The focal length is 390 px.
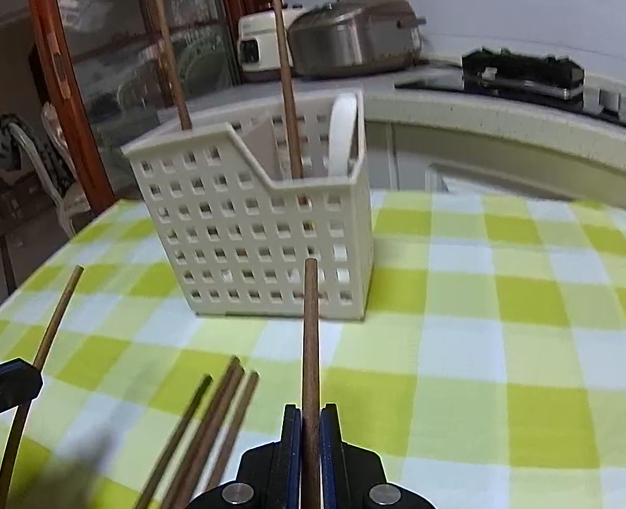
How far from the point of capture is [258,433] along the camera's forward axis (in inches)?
8.12

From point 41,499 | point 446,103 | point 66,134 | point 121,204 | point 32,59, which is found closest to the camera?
point 41,499

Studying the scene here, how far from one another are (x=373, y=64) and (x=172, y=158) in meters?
0.76

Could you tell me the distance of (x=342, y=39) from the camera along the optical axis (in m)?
0.81

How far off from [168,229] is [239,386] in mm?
121

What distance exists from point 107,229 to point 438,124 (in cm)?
50.7

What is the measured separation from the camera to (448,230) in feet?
1.22

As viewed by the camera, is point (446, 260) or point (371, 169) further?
point (371, 169)

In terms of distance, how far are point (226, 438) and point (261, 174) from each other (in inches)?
6.08

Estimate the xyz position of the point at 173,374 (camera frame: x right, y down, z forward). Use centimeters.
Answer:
(-10.1, 8.3, 25.7)

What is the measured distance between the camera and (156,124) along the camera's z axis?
4.104 ft

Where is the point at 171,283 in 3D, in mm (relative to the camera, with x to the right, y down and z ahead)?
(-139, 25, 366)

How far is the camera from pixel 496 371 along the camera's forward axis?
21.8 centimetres

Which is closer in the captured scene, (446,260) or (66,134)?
(446,260)

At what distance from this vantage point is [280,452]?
0.09 meters

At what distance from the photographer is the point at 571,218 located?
1.216ft

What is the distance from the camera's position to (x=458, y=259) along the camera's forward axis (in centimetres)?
32.7

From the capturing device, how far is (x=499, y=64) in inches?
23.84

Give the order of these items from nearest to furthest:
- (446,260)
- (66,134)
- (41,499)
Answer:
1. (41,499)
2. (446,260)
3. (66,134)

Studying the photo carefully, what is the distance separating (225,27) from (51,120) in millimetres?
2159

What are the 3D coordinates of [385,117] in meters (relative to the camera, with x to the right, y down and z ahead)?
(0.110, -0.215, 0.574)

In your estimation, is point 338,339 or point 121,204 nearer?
point 338,339

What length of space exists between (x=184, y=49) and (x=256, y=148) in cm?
125.4
